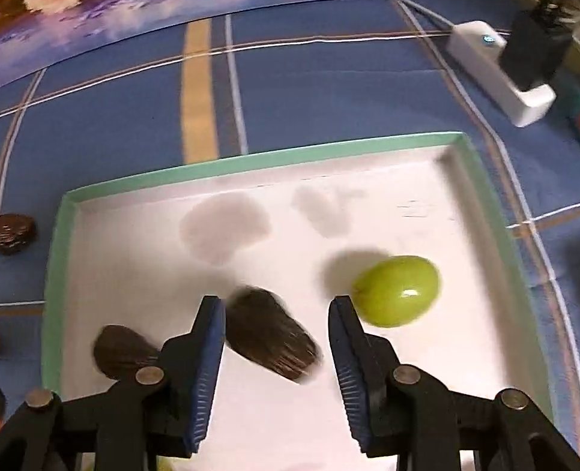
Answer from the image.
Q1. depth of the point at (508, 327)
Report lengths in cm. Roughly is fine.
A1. 20 centimeters

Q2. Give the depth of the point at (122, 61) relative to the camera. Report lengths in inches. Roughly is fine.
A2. 13 inches

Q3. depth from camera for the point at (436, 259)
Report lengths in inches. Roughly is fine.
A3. 9 inches

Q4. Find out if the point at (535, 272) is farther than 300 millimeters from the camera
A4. no

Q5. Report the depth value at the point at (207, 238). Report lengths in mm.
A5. 240 millimeters

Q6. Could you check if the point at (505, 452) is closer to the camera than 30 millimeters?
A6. no

